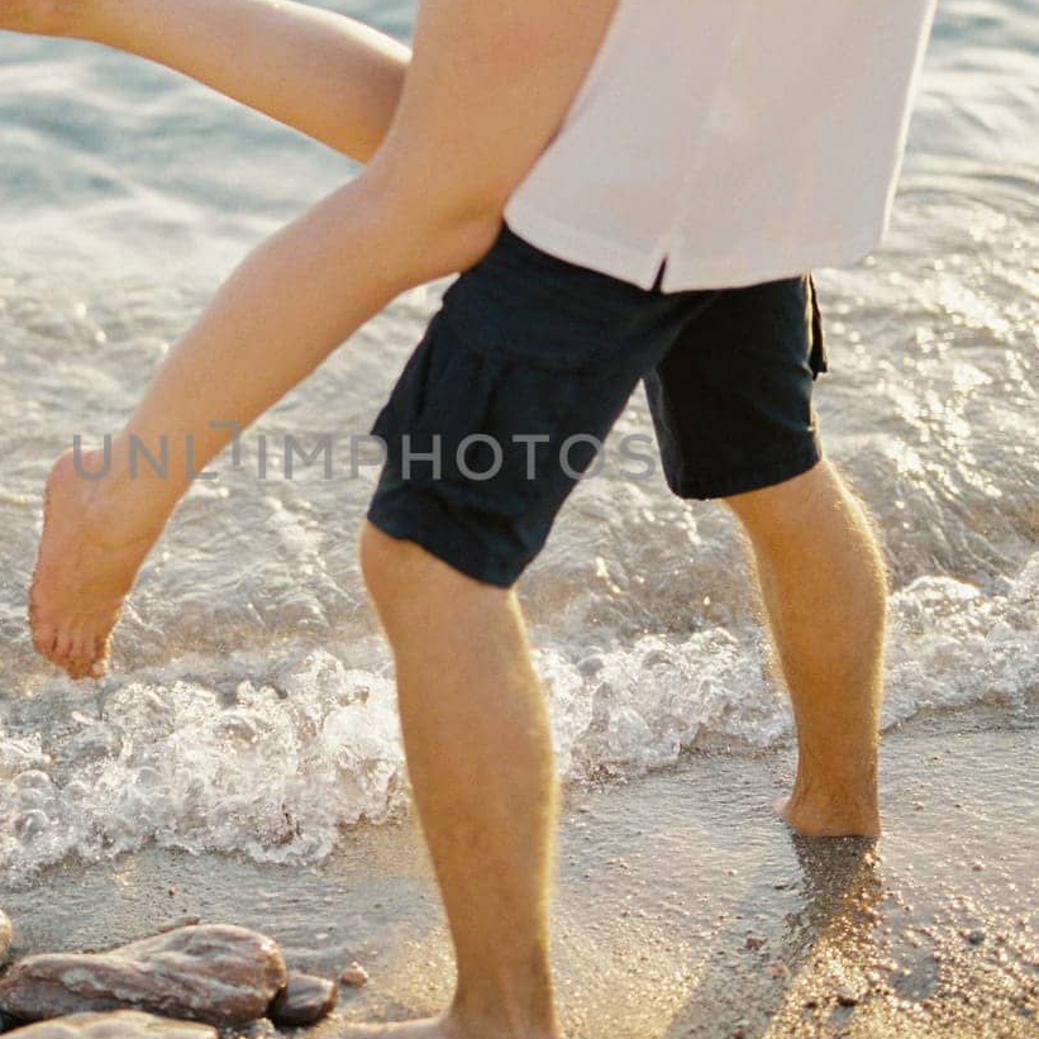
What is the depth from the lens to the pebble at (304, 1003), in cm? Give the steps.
Edges: (273, 1000), (338, 1000)
Physical size parallel to the image plane ≈ 7.6 cm
Apparent size = 338 − 273 = 65 px
Focal length ≈ 2160 px
Distance from the camera = focal length × physical size / apparent size = 2160 × 7.6 / 65 = 252.6 cm
